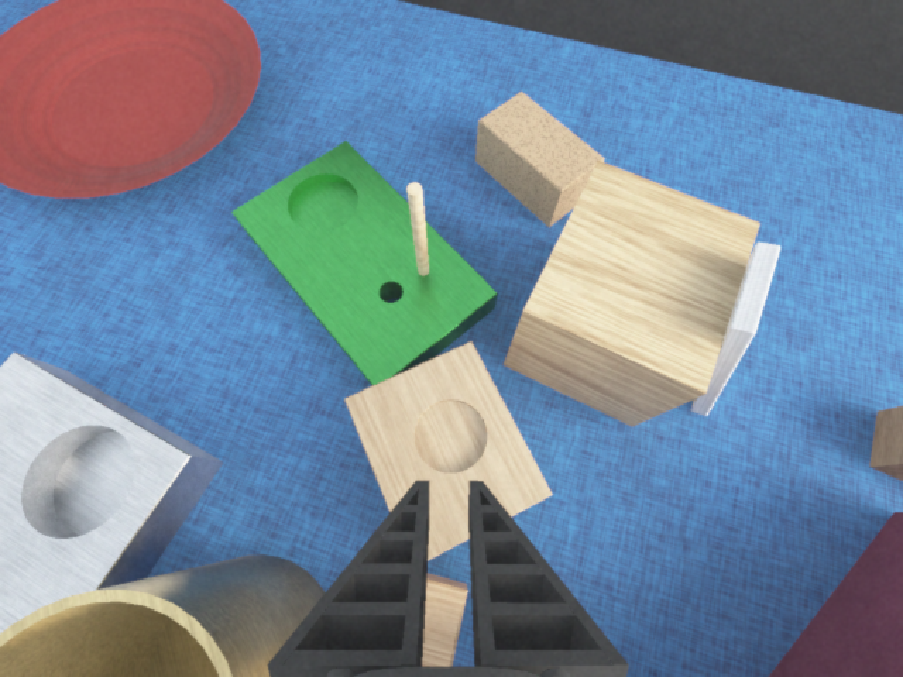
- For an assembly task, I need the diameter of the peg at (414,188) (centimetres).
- 0.6 centimeters.
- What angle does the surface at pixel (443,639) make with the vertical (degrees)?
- 90 deg.
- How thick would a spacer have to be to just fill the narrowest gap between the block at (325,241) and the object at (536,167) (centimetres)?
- 6.4 centimeters.
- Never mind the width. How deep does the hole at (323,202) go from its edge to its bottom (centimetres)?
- 0.7 centimeters.
